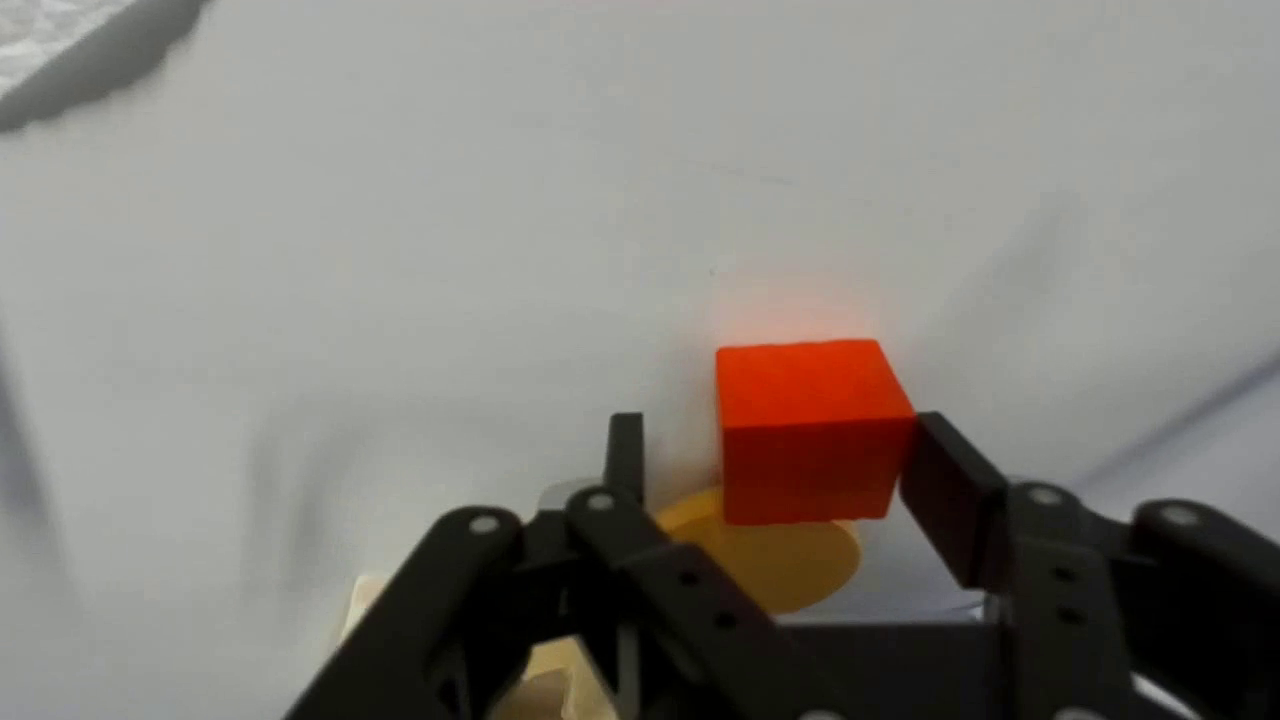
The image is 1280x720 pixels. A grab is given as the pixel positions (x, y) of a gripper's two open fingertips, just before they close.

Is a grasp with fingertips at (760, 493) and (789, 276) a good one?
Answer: Yes

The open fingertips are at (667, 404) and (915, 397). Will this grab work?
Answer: Yes

